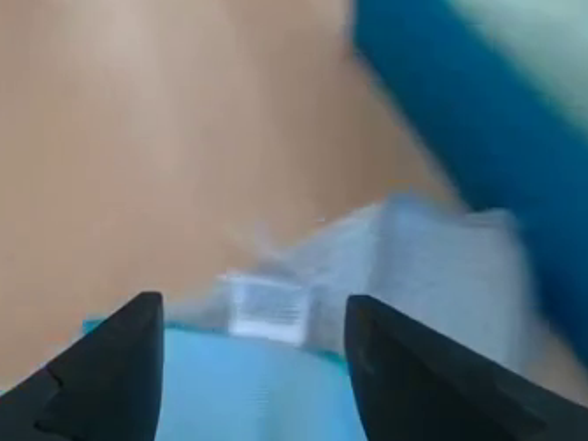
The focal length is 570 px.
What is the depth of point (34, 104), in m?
0.28
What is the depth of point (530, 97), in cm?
18.7
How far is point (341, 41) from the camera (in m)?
0.31
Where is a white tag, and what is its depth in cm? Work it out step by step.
Position in the image: (269, 301)
Opposite edges: (230, 303), (308, 316)
Span in the image = √((308 − 230)² + (316 − 303)²) = 79 px
Actual span ≈ 2.7 cm
Depth = focal length × actual span / span in the image = 570 × 2.7 / 79 = 19.5 cm
